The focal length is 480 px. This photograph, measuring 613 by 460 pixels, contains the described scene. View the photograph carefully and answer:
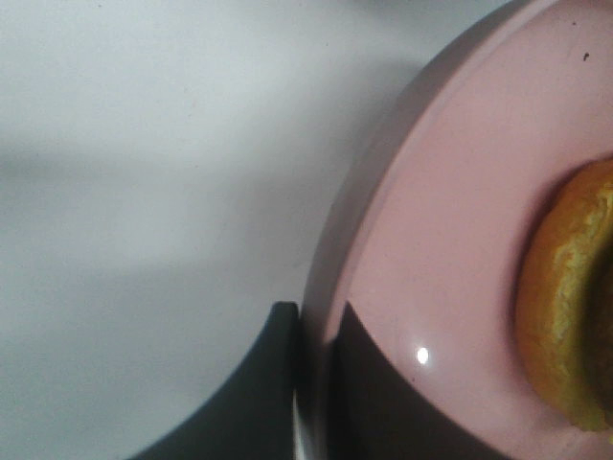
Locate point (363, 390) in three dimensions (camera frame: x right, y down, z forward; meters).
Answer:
(0.009, 0.029, 0.078)

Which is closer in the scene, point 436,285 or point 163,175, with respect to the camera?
point 436,285

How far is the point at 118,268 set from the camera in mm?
184

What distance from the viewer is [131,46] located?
164mm

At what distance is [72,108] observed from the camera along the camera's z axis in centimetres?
16.0

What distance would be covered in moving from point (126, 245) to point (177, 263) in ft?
0.073

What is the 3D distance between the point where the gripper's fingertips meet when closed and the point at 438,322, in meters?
0.042

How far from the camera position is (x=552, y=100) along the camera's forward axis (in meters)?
0.135

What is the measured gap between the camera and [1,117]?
150mm

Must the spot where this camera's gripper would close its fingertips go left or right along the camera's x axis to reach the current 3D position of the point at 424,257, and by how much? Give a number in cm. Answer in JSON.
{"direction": "right", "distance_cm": 3.3}

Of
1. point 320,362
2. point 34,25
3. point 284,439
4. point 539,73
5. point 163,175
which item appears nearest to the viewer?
point 284,439

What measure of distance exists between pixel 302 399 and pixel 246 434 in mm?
40

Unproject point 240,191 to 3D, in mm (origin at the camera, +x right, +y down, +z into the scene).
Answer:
(-28, -9, 203)

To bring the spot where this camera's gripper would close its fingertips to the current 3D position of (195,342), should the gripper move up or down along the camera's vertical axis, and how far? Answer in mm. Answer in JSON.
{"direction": "down", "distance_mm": 27}

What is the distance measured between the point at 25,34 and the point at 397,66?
15.4 cm

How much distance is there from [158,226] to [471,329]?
0.392 ft

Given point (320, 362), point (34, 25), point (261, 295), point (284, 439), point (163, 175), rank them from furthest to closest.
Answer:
point (261, 295)
point (163, 175)
point (34, 25)
point (320, 362)
point (284, 439)

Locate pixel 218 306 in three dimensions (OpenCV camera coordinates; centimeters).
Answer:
(-3.9, 4.2, 21.4)

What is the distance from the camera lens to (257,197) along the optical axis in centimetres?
20.8

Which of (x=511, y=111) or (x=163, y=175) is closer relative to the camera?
(x=511, y=111)

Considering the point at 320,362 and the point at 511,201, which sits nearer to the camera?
the point at 320,362

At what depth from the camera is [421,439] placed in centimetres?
6.4

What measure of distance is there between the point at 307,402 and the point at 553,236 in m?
0.098

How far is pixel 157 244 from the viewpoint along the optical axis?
189 millimetres

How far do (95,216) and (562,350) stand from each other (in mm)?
161

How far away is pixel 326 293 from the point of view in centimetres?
9.8

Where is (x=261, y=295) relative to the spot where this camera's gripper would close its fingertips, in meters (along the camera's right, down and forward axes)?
(-0.021, 0.009, 0.105)
